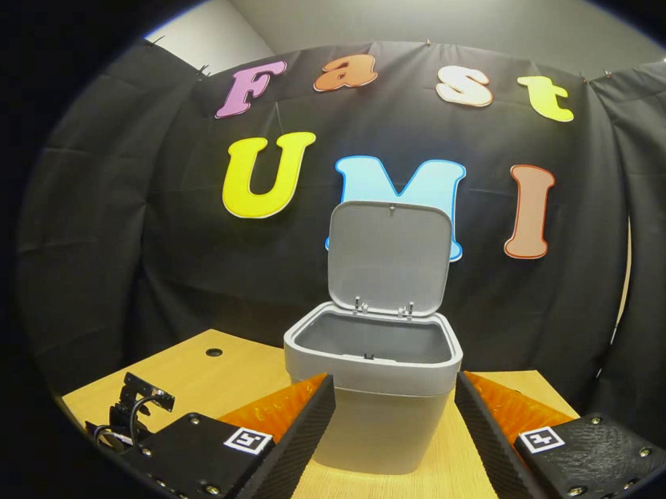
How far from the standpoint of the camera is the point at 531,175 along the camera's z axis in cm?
50.9

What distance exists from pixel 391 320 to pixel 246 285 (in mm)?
499

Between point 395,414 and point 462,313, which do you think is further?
point 462,313

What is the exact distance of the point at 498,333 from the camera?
0.571 m

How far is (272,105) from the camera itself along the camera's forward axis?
72.8 cm

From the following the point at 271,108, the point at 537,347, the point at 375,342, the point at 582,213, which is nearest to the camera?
the point at 375,342

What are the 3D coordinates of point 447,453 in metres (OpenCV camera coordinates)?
(0.161, 0.389, 0.261)

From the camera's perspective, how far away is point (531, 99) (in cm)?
49.2

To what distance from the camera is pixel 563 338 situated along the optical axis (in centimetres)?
48.4

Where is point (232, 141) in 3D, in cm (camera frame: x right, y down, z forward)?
(-36.4, -41.3, 75.2)

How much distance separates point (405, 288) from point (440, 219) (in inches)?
5.41

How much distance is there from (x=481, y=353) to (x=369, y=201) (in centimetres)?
59.6

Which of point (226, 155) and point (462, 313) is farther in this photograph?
point (226, 155)

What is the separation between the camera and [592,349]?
1.374ft

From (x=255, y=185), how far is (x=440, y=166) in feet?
1.702

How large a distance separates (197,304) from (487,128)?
111.3 centimetres

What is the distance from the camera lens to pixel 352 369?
8.24 inches

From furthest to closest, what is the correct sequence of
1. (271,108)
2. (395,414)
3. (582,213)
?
(271,108) → (582,213) → (395,414)

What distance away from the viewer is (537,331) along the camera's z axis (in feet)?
1.742

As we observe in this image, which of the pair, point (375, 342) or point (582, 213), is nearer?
point (375, 342)

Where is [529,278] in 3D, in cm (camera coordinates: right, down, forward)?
(52.9, 8.3, 54.0)

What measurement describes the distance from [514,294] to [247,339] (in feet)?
2.749

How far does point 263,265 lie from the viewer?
2.366ft
